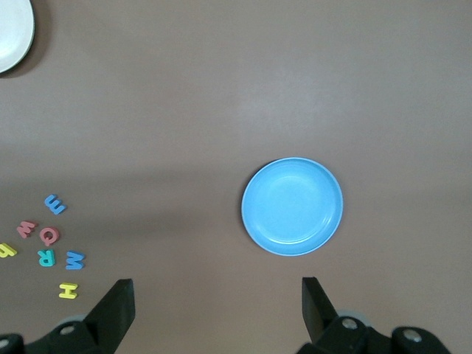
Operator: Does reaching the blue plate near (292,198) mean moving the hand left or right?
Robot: right
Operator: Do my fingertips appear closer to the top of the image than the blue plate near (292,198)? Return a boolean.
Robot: false
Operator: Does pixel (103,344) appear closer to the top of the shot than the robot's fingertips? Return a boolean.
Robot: false
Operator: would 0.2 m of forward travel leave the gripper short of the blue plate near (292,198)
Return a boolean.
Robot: true
